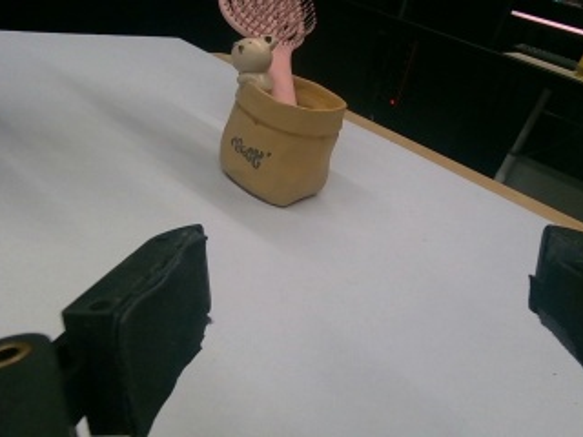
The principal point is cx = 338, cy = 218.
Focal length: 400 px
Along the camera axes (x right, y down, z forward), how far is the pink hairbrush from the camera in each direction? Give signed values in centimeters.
-4.1, -15.1, 29.9
